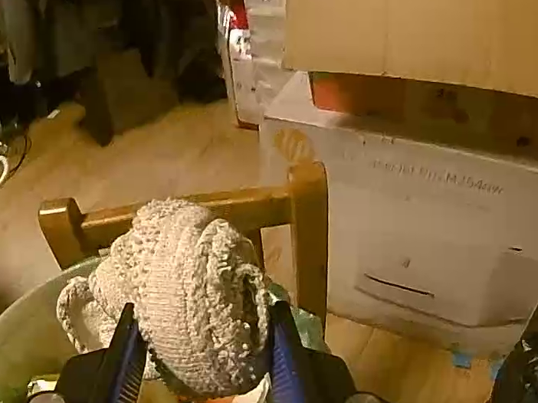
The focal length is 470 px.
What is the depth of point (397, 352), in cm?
80.7
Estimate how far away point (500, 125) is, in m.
0.518
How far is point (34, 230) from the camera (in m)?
1.266
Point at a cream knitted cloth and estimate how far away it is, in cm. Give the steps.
Position in the image: (191, 280)
Edges: (153, 354), (213, 213)
Size in pixels = sqrt((213 - 153)**2 + (354 - 213)**2) = 153 px
True size ~ 4.2 cm
Distance from the camera = focal length * true size / size in pixels = 470 * 4.2 / 153 = 12.9 cm
